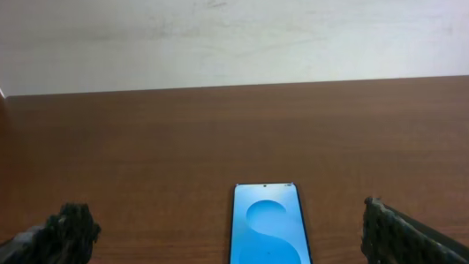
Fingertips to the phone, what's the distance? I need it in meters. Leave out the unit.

0.200

